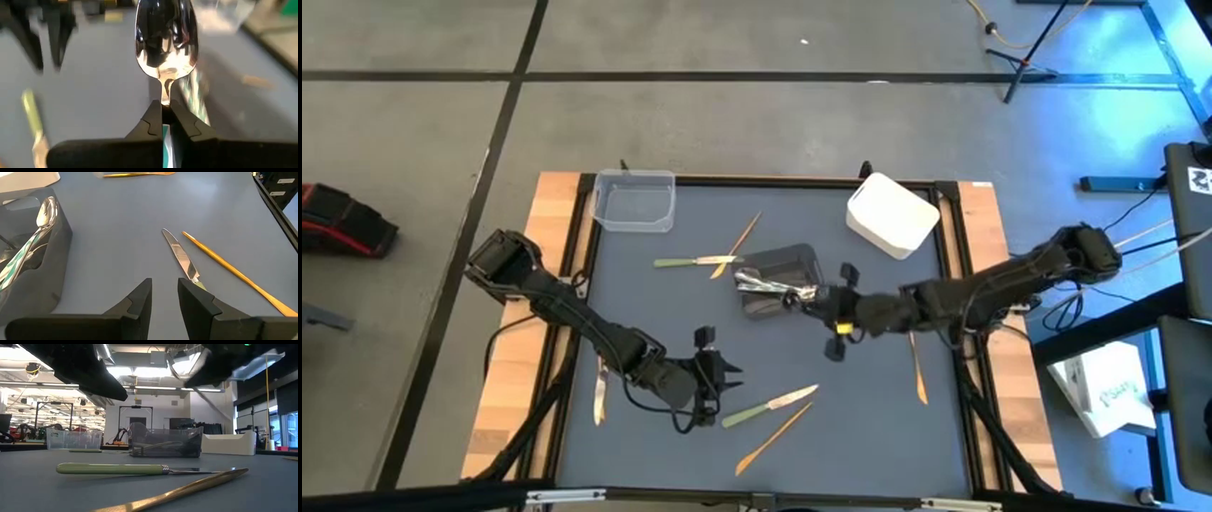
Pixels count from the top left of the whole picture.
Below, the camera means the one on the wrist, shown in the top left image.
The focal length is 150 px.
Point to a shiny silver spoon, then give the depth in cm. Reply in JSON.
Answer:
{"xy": [166, 38], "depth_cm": 11.4}

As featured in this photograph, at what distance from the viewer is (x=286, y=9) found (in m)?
2.542

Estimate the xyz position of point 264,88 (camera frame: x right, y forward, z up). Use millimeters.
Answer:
(267, 344, -13)

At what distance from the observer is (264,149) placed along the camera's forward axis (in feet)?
0.115

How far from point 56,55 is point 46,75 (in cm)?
16.5

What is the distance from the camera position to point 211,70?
0.369 m

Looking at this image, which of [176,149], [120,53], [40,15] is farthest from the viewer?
[120,53]

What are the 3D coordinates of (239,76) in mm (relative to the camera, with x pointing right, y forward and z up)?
(222, 365, 17)

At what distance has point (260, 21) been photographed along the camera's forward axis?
2.439 meters

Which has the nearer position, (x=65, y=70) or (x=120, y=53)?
(x=65, y=70)

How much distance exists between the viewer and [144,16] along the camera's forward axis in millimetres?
113

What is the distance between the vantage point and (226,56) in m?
0.406

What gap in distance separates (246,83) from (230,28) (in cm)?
20.8

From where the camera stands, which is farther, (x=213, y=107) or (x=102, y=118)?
(x=213, y=107)

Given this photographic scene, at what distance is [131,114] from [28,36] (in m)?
0.193

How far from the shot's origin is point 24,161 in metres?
0.224

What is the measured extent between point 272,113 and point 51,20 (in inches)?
16.62

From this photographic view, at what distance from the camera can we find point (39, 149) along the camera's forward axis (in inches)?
9.22
